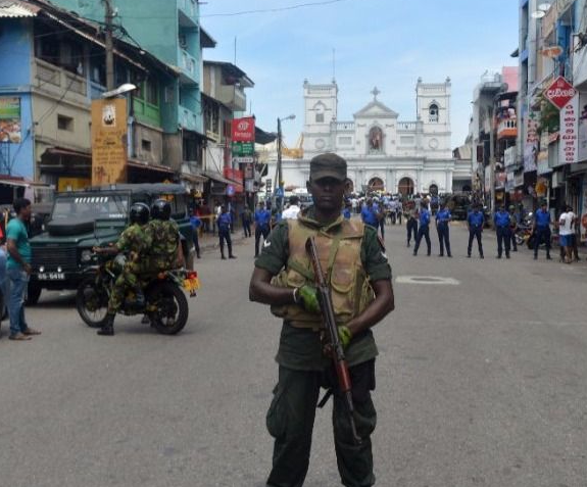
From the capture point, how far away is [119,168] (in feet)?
72.7

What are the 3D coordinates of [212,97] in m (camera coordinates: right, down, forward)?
(-4.86, -8.80, 46.53)

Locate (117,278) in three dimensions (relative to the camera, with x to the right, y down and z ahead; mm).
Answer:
(-2237, 442, 9834)

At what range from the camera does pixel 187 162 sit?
4025cm

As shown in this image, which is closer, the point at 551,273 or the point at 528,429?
the point at 528,429

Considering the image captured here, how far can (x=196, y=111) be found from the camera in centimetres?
4181

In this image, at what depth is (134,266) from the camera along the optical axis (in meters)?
9.65

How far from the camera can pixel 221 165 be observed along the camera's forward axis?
50219 millimetres

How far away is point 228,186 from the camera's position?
4687 cm

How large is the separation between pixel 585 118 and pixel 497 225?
6671mm

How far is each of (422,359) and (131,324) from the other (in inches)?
178

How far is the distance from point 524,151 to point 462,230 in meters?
6.54

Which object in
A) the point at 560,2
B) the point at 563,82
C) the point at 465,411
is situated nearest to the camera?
the point at 465,411

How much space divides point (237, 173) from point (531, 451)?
158ft

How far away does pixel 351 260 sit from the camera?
3.67 meters

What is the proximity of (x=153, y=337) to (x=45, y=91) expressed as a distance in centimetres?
1810

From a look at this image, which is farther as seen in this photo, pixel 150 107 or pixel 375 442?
pixel 150 107

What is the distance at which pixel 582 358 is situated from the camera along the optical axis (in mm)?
8322

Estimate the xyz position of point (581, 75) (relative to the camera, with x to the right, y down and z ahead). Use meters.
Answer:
(10.29, -6.02, 27.60)

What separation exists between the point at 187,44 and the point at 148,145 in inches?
320

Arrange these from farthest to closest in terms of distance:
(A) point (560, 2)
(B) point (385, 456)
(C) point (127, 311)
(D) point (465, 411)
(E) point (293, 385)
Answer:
(A) point (560, 2) > (C) point (127, 311) > (D) point (465, 411) > (B) point (385, 456) > (E) point (293, 385)

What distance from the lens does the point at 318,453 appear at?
5148 mm

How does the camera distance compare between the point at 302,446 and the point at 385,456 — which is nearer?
the point at 302,446
